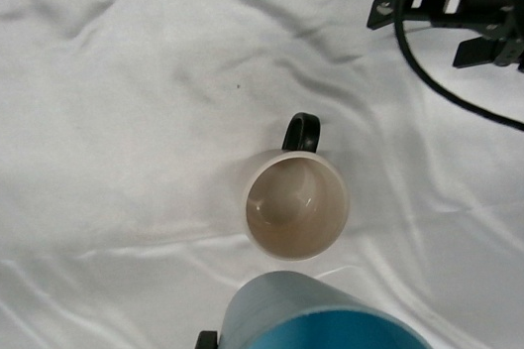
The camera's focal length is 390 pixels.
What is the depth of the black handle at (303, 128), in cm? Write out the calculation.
Real span: about 3.2 cm
Opposite edges: (299, 150), (306, 113)
Apparent span = sqrt((306 - 299)^2 + (150 - 113)^2) = 38 px
Distance = focal length * real span / apparent span = 390 * 3.2 / 38 = 32.8 cm
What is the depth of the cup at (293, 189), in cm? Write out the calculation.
Real span: about 10.6 cm
Opposite edges: (243, 210), (337, 171)
Apparent span = sqrt((337 - 243)^2 + (210 - 171)^2) = 102 px
Distance = focal length * real span / apparent span = 390 * 10.6 / 102 = 40.5 cm
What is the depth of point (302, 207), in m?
0.415
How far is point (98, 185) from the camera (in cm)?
38.4
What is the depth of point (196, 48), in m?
0.362
